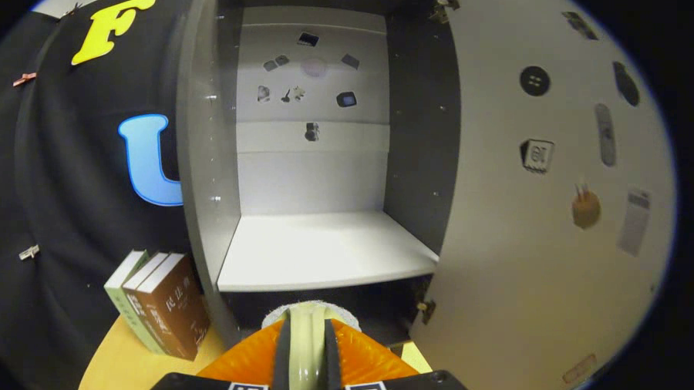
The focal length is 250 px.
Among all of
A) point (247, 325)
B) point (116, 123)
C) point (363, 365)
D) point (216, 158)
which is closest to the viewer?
point (363, 365)

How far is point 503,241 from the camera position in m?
0.252

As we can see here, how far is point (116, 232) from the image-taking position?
54.1cm

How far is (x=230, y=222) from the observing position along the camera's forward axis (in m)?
0.424

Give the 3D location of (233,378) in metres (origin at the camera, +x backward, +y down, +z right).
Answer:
(-0.060, 0.078, -0.038)

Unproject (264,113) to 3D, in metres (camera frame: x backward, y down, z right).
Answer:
(-0.506, -0.211, -0.178)

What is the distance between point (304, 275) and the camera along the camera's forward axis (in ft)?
1.084

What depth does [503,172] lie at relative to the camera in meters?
0.254

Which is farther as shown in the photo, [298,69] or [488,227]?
[298,69]

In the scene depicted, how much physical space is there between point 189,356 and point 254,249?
367 mm

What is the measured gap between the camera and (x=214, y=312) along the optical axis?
0.939 feet

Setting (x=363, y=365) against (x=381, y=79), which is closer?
(x=363, y=365)

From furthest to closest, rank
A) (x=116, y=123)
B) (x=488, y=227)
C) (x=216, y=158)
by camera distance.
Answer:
(x=116, y=123) > (x=216, y=158) > (x=488, y=227)

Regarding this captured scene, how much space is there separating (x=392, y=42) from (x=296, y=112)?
318 mm

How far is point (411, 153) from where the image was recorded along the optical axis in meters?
0.493

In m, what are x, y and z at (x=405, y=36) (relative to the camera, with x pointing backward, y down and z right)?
(-0.431, -0.395, 0.148)

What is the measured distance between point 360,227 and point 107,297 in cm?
103.4

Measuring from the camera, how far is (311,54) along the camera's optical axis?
0.490 metres

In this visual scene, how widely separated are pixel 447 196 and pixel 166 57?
85.4 centimetres

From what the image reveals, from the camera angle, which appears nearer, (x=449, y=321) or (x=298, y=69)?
(x=449, y=321)

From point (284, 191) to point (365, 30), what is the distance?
1.698ft

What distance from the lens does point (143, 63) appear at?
1.503 ft

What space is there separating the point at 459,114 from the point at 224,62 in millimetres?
394
